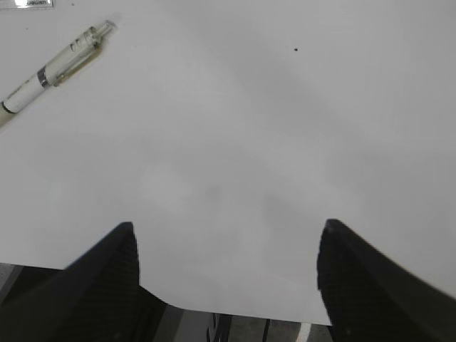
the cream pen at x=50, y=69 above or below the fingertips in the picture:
above
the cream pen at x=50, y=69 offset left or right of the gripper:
0.116m left
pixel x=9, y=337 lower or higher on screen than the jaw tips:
lower
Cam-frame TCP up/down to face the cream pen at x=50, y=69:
up
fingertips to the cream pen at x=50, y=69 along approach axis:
0.146m
